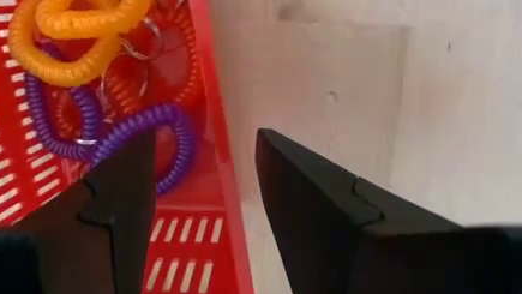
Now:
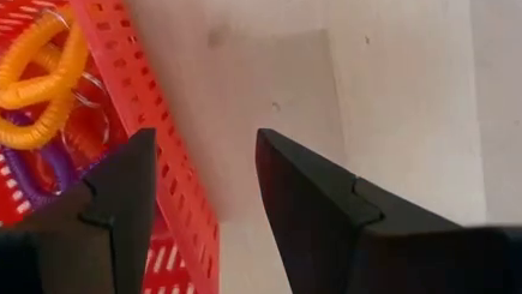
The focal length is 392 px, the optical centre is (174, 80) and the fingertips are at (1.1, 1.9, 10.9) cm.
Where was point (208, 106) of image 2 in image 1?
[260, 81]
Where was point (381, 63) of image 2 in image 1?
[456, 73]
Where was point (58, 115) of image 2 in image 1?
[102, 58]
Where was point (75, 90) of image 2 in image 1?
[123, 35]
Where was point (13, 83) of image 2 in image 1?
[66, 11]
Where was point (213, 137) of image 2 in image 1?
[257, 114]
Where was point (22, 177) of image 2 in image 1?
[40, 117]
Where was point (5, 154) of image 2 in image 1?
[28, 88]
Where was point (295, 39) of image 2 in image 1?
[373, 30]
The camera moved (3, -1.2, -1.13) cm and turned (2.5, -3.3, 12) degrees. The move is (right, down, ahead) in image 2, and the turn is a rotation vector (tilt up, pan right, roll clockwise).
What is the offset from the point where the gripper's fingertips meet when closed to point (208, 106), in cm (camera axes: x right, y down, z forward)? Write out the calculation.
Match in image 1: (260, 81)
Lens distortion: small
With the camera's turn undone = (260, 81) rotated by (-2.5, 3.3, -12) degrees = (284, 78)
Shift in x = 284 - 208 = 76 px
Pixels from centre = 284 - 174 = 110 px
Depth = (focal length * move right - pixels from centre * move ahead) / shift = (392 * 3 - 110 * (-1.13)) / 76 = (1176 - (-124.3)) / 76 = 1300.3 / 76 = 17.1 cm
Right of the camera = (x - centre x) * depth / focal length = (208 - 174) * 17.1 / 392 = 1.5 cm
Down from the camera = (y - centre y) * depth / focal length = (106 - 80) * 17.1 / 392 = 1.1 cm
Offset = (right, down, depth) - fingertips = (1.5, 1.1, 17.1) - (1.1, 1.9, 10.9) = (0.4, -0.8, 6.2) cm
If I closed now, would that point be between the fingertips? no
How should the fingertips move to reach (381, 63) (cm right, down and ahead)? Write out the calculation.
Match in image 1: (456, 73)
Lens distortion: small
With the camera's turn undone = (456, 73) rotated by (-2.5, 3.3, -12) degrees = (484, 27)
Shift in x = 484 - 381 = 103 px
Pixels from centre = 484 - 174 = 310 px
Depth = (focal length * move right - pixels from centre * move ahead) / shift = (392 * 3 - 310 * (-1.13)) / 103 = (1176 - (-350.3)) / 103 = 1526.3 / 103 = 14.8 cm
Right of the camera = (x - centre x) * depth / focal length = (381 - 174) * 14.8 / 392 = 7.8 cm
Down from the camera = (y - centre y) * depth / focal length = (63 - 80) * 14.8 / 392 = -0.6 cm
Offset = (right, down, depth) - fingertips = (7.8, -0.6, 14.8) - (1.1, 1.9, 10.9) = (6.7, -2.5, 3.9) cm
If I closed now, would that point be between the fingertips? no
